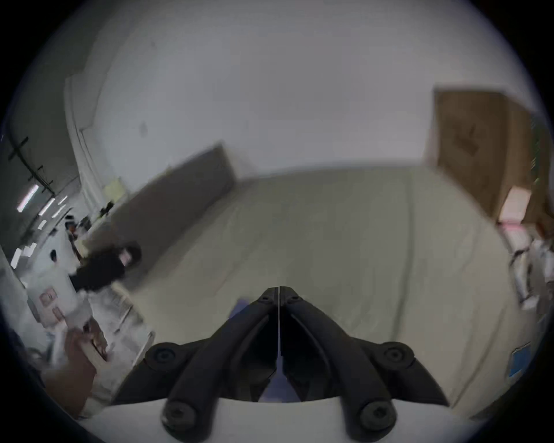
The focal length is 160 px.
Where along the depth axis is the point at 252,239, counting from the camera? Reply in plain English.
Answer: Close to 57.0 cm.
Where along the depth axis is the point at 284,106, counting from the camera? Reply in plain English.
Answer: Close to 85.4 cm.
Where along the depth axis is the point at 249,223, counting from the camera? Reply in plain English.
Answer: Close to 66.6 cm.
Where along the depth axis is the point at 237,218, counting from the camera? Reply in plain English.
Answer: Close to 73.6 cm.
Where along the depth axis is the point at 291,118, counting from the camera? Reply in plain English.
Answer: Close to 89.8 cm.
